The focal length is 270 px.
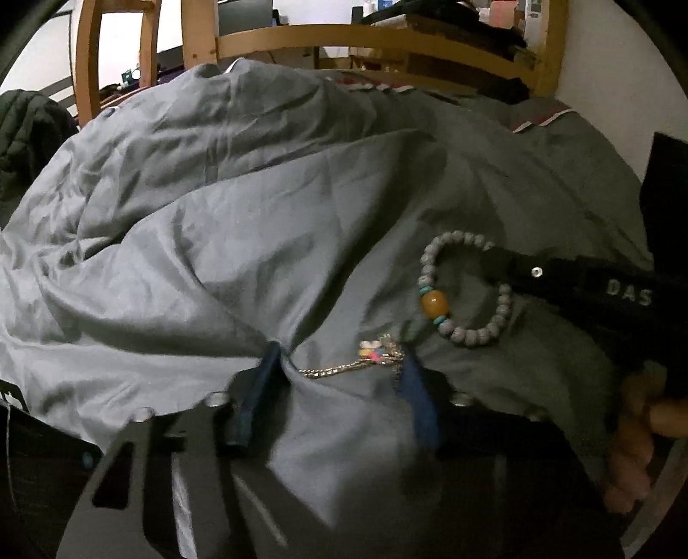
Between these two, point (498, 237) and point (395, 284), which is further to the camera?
point (498, 237)

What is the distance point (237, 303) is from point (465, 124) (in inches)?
12.43

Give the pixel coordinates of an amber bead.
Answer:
(434,305)

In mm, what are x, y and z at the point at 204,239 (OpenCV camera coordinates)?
(-73, -25, 126)

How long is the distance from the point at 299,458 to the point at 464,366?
0.283ft

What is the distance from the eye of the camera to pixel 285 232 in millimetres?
134

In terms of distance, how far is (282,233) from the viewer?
0.134 meters

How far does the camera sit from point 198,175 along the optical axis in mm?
157

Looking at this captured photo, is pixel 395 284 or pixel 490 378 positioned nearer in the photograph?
pixel 490 378

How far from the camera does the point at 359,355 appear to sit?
116 millimetres

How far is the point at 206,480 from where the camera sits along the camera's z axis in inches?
1.72

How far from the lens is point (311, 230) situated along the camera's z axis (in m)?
0.138

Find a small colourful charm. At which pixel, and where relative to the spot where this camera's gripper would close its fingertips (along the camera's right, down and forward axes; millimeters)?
(344,367), offset (2, 1, -19)

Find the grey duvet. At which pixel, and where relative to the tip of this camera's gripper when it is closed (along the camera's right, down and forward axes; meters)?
(214, 237), offset (-0.067, -0.061, -0.003)

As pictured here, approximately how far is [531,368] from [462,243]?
3.48 inches

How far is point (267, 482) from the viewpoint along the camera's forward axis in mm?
73

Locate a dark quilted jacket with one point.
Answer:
[26, 128]

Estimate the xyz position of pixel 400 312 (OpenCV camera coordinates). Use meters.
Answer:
(0.030, 0.013, 0.132)

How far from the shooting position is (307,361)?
11.2cm

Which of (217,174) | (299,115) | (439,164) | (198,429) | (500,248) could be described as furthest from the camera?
(439,164)

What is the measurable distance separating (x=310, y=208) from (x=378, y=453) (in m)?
0.126
